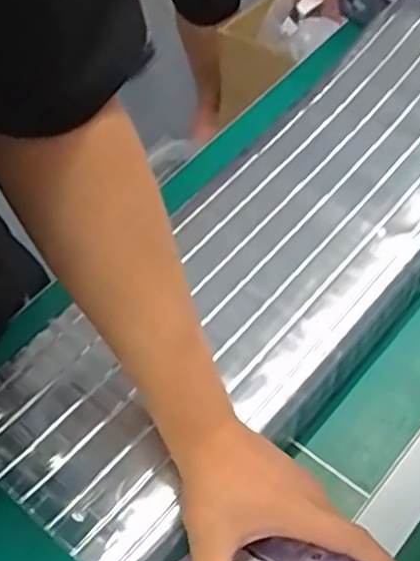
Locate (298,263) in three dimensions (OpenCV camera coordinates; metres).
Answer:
(0.071, -0.012, 0.550)

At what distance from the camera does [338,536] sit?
1.227 ft

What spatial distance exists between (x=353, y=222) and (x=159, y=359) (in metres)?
0.24

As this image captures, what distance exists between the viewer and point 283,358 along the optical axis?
502 mm

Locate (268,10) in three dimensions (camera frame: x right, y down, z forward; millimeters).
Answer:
(92, -408, 1115)

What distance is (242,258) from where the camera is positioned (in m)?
0.55

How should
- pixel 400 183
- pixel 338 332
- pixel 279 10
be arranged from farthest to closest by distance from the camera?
pixel 279 10
pixel 400 183
pixel 338 332

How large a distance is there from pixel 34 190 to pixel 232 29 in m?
0.80

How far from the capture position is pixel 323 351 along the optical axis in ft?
1.66

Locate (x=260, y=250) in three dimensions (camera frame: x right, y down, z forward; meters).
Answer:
(0.041, -0.023, 0.557)

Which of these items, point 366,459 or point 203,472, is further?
point 366,459

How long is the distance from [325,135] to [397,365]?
0.693 feet

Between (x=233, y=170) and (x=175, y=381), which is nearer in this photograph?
(x=175, y=381)

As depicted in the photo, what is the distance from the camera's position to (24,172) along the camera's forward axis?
0.38m

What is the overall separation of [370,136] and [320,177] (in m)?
0.06

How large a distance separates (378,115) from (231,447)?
1.154 feet

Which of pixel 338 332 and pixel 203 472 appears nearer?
pixel 203 472

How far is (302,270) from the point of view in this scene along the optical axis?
547mm

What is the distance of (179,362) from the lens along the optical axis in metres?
0.41

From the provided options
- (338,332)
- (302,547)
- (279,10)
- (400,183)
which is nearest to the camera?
(302,547)

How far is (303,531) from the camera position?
0.38 metres

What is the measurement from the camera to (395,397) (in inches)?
22.47

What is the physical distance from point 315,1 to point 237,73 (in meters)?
0.16
